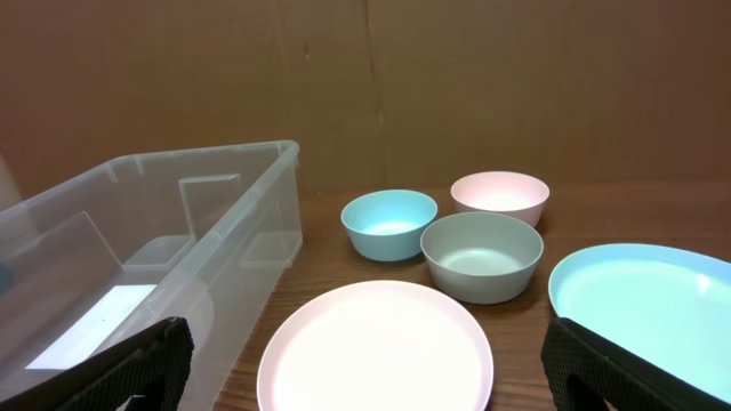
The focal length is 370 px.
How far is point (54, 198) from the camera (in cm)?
41.5
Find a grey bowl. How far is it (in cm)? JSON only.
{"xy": [481, 246], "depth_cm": 43.2}
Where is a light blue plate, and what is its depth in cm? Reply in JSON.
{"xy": [645, 292], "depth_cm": 34.3}
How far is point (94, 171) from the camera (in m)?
0.474
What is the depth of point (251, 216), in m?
0.334
